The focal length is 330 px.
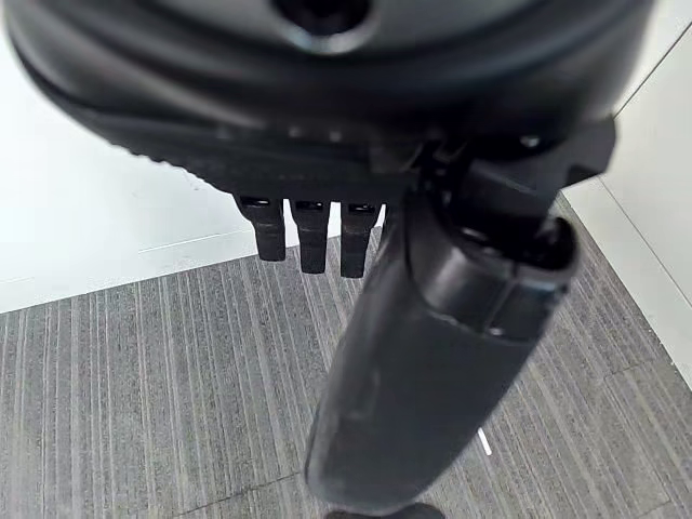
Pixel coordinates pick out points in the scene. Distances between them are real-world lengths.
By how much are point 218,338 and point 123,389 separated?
0.185 m

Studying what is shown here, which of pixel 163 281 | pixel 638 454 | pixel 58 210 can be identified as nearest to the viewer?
pixel 58 210

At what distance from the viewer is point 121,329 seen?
0.659m

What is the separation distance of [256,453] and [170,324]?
12.09 inches

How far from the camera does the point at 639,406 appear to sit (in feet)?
1.965

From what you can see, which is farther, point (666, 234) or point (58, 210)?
point (666, 234)

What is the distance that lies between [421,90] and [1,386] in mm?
917

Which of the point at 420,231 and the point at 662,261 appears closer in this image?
the point at 420,231

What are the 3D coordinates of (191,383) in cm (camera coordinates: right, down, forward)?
(-31.4, 20.6, 61.5)

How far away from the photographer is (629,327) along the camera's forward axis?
2.187 feet

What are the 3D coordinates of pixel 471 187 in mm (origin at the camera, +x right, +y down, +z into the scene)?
(19, -14, 54)

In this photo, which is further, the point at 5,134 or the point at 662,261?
the point at 662,261

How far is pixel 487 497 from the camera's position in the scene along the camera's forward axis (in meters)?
0.540

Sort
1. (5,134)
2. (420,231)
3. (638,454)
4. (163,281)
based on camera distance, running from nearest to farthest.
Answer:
(420,231), (5,134), (638,454), (163,281)

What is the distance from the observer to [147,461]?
0.561m

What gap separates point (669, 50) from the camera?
0.513 m

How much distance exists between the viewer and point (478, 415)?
6.5 centimetres

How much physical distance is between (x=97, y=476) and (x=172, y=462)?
5.04 inches

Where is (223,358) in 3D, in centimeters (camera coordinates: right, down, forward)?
(-26.5, 16.5, 63.6)

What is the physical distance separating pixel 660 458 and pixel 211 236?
91.0 centimetres

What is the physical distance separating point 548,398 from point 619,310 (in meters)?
0.258

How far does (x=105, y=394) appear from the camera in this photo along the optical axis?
0.604 metres

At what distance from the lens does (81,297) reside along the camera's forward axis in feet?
2.250
